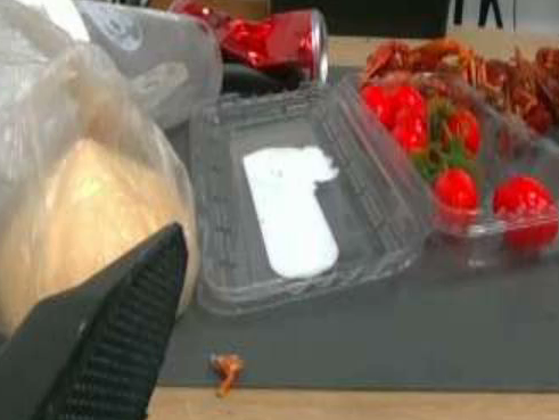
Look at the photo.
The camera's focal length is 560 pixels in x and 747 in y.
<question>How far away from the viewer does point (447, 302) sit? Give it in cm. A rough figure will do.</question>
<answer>About 25 cm.</answer>
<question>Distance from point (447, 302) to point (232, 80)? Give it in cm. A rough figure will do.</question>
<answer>32 cm</answer>
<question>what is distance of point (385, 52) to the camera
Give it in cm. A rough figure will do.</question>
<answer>I'd say 48 cm.</answer>
